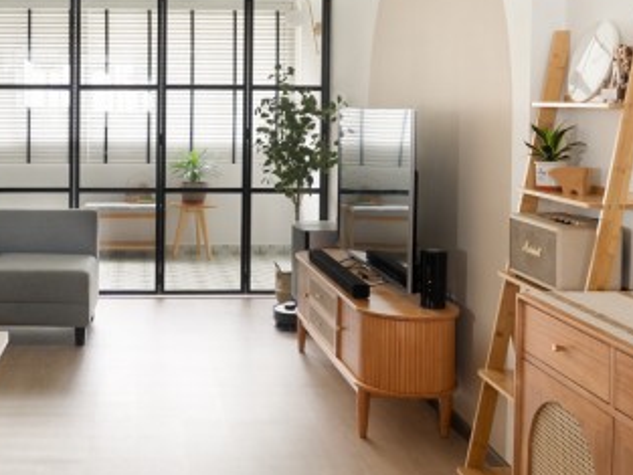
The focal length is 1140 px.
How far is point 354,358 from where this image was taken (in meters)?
5.01

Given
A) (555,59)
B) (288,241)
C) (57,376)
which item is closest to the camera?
(555,59)

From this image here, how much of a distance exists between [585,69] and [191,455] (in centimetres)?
206

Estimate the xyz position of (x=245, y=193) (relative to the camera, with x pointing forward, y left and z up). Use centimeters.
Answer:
(830, 53, 33)

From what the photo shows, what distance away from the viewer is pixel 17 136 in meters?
8.02

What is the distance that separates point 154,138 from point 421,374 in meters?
3.94

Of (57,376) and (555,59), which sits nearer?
(555,59)

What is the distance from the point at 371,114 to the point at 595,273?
2.29m

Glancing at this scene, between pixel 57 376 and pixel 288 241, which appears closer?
pixel 57 376

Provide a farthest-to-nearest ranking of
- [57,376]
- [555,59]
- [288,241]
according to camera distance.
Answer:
[288,241], [57,376], [555,59]

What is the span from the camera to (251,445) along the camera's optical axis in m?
4.66

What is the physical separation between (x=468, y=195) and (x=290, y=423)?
4.18 ft

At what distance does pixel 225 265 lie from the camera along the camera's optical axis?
8460 mm

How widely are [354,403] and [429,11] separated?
6.40 feet

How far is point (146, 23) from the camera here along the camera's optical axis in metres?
8.07

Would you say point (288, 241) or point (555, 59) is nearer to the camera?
point (555, 59)

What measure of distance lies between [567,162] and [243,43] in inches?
176

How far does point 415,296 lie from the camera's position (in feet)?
16.8

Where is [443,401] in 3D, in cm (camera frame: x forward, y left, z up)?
(496, -53, -70)

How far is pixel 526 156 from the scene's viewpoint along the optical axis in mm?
4346

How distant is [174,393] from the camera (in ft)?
17.9

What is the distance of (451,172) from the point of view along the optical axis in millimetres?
5303

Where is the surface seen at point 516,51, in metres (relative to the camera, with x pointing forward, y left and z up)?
(4.42, -0.75, 0.71)
